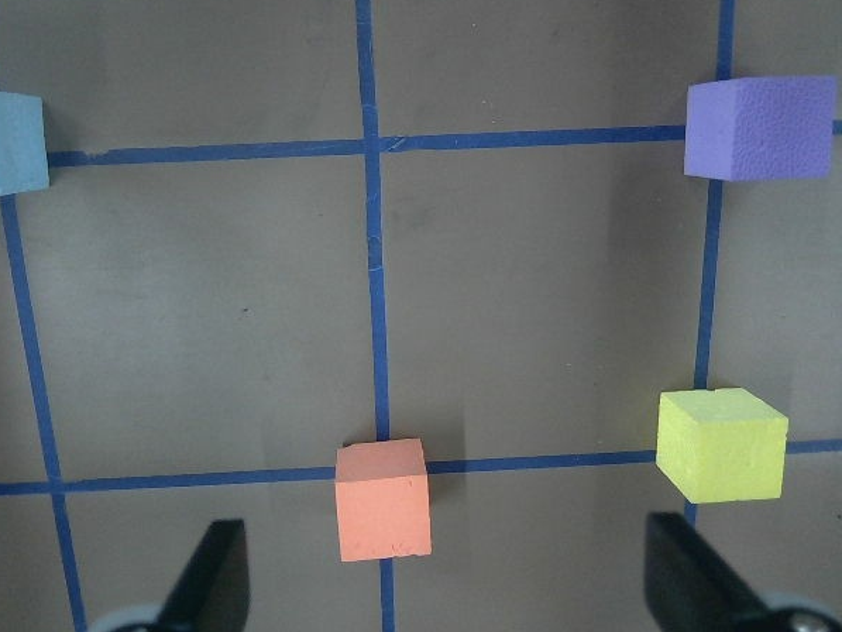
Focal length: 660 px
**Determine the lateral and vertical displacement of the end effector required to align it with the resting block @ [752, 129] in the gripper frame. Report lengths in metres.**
It's 0.198 m to the right and 0.129 m up.

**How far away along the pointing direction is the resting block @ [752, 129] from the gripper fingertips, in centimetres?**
Approx. 24.1 cm.

